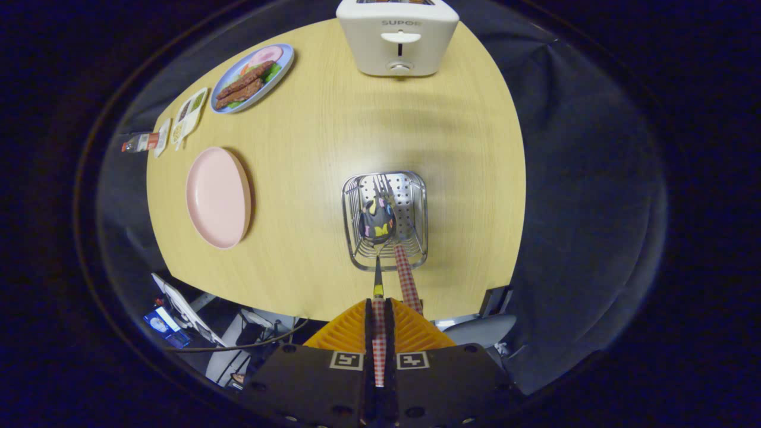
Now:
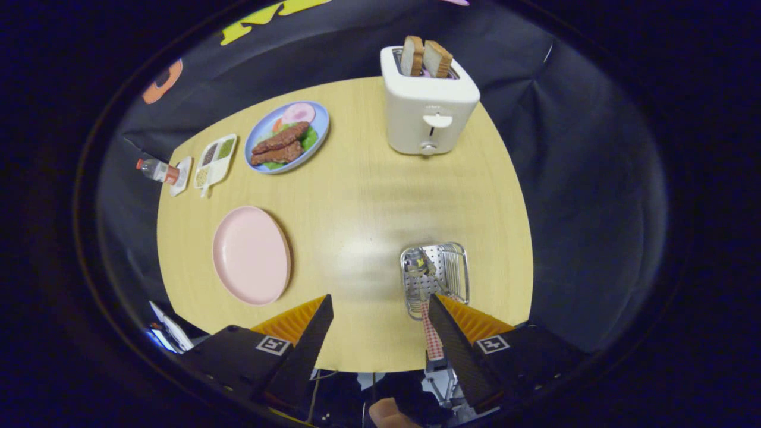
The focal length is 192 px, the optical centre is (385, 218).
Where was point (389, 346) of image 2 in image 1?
[353, 288]
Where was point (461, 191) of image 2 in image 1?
[441, 116]
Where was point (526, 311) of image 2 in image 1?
[509, 271]
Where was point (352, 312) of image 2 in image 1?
[314, 247]
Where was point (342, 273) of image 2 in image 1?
[301, 204]
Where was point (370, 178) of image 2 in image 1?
[333, 101]
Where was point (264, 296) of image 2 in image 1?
[231, 237]
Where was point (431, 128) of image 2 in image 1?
[398, 46]
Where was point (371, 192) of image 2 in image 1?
[333, 116]
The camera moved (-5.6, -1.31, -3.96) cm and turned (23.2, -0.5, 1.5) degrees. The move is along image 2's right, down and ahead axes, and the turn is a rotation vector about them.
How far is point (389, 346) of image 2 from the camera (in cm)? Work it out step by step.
In image 1: (353, 288)
Lens distortion: too large to triangulate
Depth by eye ≈ 27.4 cm
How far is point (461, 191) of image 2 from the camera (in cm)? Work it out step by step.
In image 1: (441, 116)
Lens distortion: too large to triangulate
Depth by eye ≈ 33.6 cm
